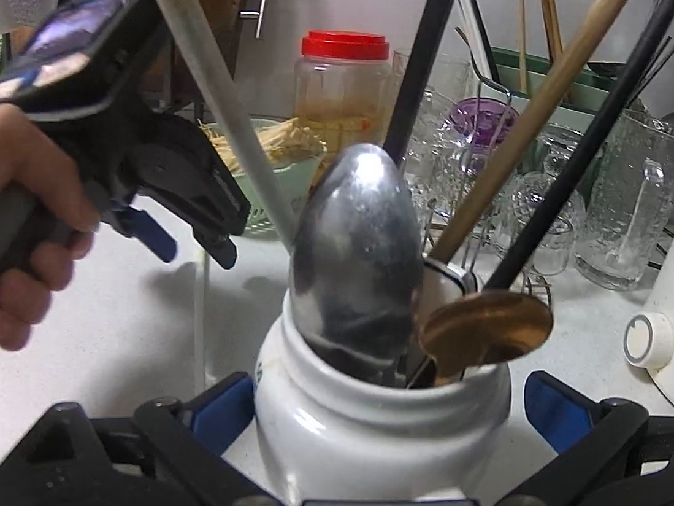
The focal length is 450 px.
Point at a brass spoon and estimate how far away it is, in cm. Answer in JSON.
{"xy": [485, 329], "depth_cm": 8.8}
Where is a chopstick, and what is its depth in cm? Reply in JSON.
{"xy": [199, 317], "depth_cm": 28.8}
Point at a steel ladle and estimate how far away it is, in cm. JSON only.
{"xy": [356, 250], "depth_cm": 8.8}
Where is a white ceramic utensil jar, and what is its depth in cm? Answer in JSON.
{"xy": [377, 427], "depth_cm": 9.4}
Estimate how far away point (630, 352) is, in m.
0.289
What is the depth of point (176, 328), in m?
0.279
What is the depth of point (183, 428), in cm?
7.5
